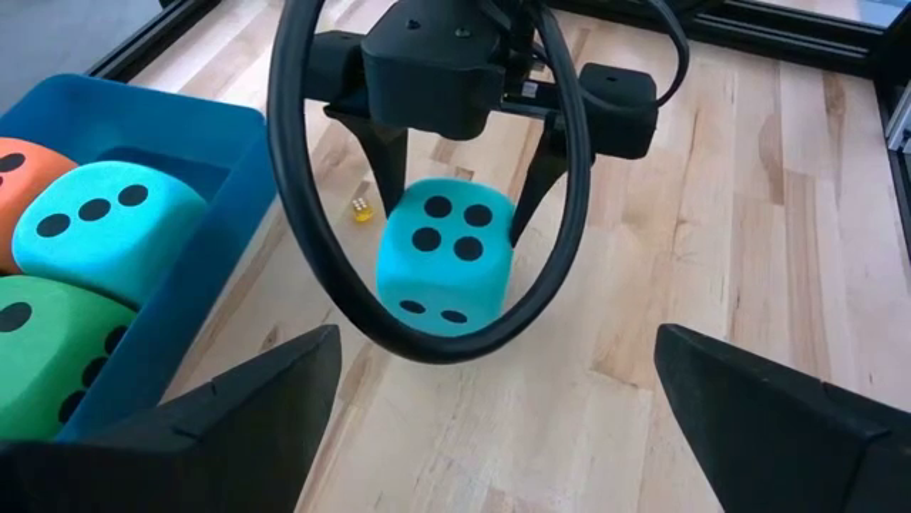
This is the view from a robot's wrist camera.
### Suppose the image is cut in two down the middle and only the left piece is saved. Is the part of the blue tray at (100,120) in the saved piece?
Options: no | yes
yes

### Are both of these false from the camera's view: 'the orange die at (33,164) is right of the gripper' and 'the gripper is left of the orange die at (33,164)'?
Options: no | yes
yes

